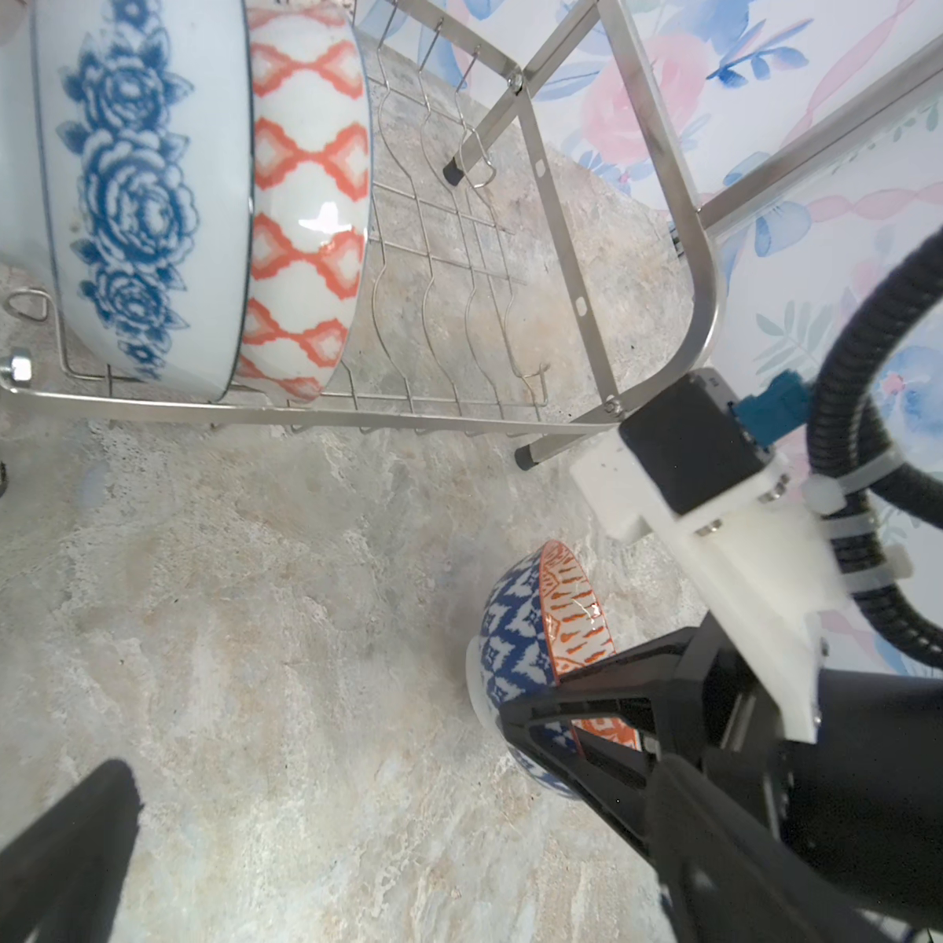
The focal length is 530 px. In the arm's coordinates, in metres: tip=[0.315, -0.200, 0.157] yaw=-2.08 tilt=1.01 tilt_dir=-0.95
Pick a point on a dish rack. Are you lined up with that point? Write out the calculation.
Dish rack: at (408, 381)
Where the gripper would land if lowered vertically: (177, 758)
Error right in the image ≈ 0.111 m
Error up in the image ≈ 0.198 m
Image right, in the arm's axes = (cos(yaw), sin(yaw)) = (cos(-2.08), sin(-2.08)) = (-0.487, -0.873)
Image up, in the arm's axes = (-sin(yaw), cos(yaw)) = (0.873, -0.487)
Move = error right × image right + error up × image up = 0.111 × (-0.487, -0.873) + 0.198 × (0.873, -0.487) = (0.119, -0.193) m
Target = tip + move = (0.315, -0.200) + (0.119, -0.193) = (0.434, -0.393) m
Length of the move = √(0.119² + (-0.193)²) = 0.227 m
Lined up (within 0.02 m)? 0.227 ≥ 0.02, so no
